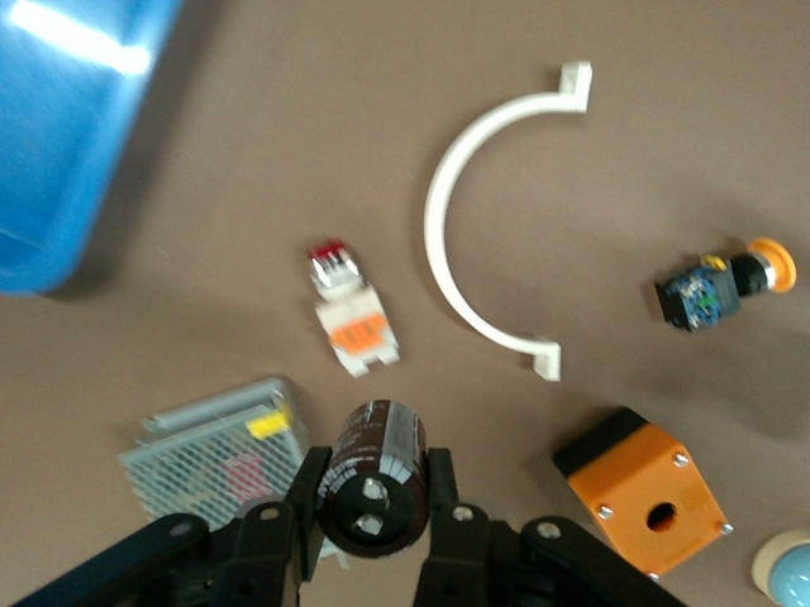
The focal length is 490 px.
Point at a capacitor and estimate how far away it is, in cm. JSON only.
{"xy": [372, 492], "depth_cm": 13.1}
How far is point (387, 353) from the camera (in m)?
0.307
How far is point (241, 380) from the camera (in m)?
0.322
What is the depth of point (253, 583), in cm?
8.6
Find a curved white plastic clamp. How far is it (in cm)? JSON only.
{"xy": [570, 100], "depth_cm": 28.7}
